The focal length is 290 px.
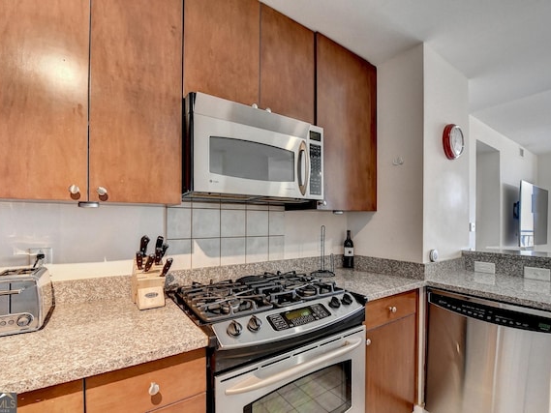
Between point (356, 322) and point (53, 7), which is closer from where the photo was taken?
point (53, 7)

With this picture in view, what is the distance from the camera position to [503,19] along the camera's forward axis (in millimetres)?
1690

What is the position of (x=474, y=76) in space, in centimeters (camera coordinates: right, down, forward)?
(160, -104, 236)

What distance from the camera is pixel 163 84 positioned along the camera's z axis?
3.93ft

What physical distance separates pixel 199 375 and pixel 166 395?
4.5 inches

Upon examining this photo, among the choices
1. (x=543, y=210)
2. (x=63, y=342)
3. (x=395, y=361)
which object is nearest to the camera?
(x=63, y=342)

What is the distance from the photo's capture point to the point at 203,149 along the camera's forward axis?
122 cm

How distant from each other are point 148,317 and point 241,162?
77 cm

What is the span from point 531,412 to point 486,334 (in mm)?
371

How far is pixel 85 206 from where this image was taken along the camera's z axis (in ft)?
3.72

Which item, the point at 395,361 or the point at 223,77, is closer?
the point at 223,77

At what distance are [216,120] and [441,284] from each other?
1.60m

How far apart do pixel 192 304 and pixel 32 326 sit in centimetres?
54

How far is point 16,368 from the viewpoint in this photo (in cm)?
72

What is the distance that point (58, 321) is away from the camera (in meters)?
1.04

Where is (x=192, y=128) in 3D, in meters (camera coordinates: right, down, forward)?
(-0.36, -0.34, 1.21)

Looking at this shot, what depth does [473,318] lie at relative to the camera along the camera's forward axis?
1.62 metres

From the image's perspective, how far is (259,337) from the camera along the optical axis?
3.44ft

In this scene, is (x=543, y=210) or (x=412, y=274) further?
(x=543, y=210)

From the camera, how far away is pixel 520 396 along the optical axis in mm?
1477

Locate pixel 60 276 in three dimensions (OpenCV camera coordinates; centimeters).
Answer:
(-96, 31, 124)

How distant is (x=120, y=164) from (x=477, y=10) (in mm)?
2008

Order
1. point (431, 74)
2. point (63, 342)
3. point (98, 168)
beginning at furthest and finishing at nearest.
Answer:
point (431, 74), point (98, 168), point (63, 342)
